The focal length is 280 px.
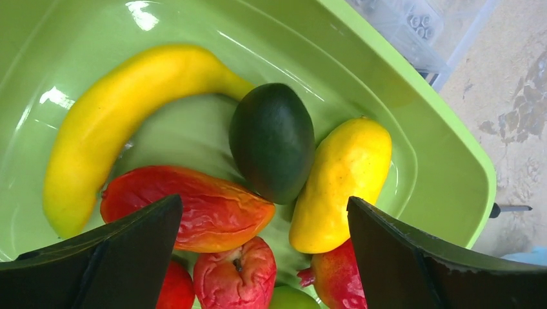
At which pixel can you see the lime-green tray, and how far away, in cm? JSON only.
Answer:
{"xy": [194, 38], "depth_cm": 18.2}

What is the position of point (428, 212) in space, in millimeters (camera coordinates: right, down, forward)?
(144, 53, 263)

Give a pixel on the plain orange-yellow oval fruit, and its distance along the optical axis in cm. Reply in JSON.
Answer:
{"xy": [342, 183], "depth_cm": 20.1}

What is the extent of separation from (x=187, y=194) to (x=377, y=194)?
0.456 ft

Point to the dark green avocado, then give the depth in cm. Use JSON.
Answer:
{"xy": [271, 141], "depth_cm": 16.2}

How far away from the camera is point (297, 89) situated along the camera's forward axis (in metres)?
0.218

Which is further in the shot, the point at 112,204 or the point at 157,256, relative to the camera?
the point at 112,204

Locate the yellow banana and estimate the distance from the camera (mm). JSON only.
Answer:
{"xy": [109, 122], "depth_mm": 155}

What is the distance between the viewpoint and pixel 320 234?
21.4 centimetres

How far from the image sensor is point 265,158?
0.547 ft

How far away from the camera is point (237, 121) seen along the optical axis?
0.172 m

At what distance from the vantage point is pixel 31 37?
5.76 inches

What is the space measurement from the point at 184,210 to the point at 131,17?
0.397ft

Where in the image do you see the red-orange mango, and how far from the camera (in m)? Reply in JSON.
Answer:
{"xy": [194, 215], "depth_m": 0.168}

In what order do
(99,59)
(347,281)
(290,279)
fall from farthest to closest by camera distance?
1. (290,279)
2. (347,281)
3. (99,59)

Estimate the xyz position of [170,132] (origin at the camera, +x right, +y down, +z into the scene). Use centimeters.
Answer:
(-7.7, -1.8, 19.7)

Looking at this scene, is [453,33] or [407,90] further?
[453,33]

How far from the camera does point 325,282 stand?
9.16 inches

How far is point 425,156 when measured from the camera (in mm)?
246

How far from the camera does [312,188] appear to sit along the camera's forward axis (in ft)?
0.685

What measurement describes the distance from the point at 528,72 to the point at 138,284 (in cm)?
41.3
